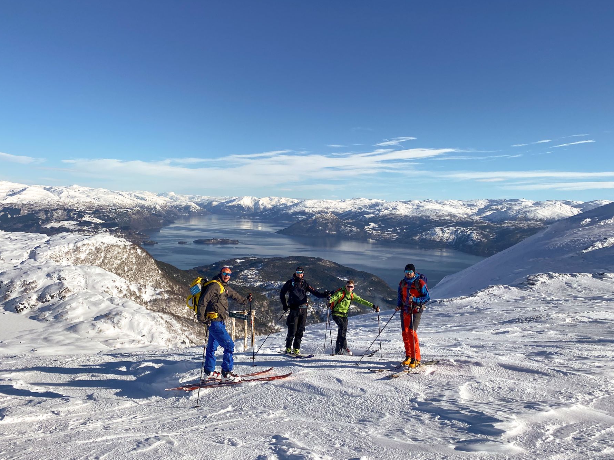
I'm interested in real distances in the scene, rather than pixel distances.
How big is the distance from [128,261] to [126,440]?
6545cm

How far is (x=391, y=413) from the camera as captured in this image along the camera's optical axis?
5.97m

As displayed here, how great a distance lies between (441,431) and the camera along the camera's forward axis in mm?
5237

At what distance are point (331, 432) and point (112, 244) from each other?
6757 cm

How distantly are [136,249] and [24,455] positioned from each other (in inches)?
2670

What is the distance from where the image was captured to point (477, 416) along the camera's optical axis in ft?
18.3

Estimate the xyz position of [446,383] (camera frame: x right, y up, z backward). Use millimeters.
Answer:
(3030, -3340, -7279)

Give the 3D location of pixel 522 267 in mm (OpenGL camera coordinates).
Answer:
(21193, -3740, -32620)

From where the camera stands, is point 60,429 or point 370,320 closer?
point 60,429

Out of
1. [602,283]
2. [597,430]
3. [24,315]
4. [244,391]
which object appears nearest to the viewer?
[597,430]

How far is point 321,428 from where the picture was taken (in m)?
5.56

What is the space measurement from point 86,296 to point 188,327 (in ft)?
49.9

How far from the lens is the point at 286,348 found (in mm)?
10982

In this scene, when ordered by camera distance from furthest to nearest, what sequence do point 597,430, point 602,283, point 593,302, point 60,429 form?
point 602,283 → point 593,302 → point 60,429 → point 597,430

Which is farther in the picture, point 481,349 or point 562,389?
point 481,349

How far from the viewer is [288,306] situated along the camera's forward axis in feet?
35.2

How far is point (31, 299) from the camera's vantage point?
35041 mm

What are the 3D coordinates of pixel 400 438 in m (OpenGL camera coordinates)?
(1.42, -3.16, -5.08)

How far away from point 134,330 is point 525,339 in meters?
31.1

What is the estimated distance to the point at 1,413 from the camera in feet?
21.9

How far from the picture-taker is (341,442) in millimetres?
5062

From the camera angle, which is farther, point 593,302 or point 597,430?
point 593,302

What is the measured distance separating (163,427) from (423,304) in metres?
6.13
